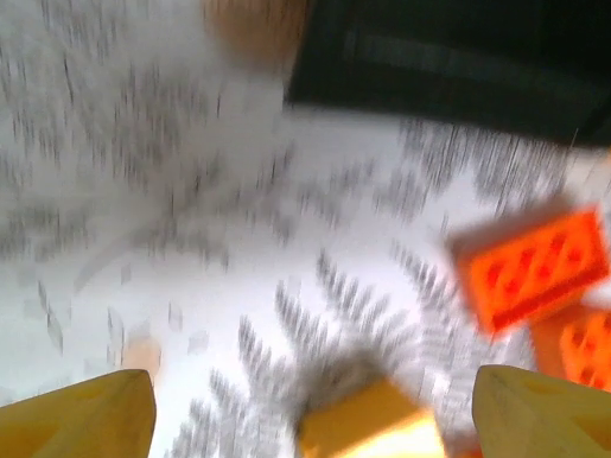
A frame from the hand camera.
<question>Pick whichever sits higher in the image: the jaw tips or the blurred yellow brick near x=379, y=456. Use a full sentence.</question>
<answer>In the image, the jaw tips appear higher than the blurred yellow brick near x=379, y=456.</answer>
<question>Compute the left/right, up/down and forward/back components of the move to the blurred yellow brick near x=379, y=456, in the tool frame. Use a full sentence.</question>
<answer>It's 2.1 centimeters right, 5.9 centimeters down and 2.9 centimeters forward in the gripper's frame.</answer>
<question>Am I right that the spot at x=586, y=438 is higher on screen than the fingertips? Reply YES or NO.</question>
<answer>NO.</answer>
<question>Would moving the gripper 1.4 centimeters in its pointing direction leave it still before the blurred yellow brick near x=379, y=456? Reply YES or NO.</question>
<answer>YES</answer>
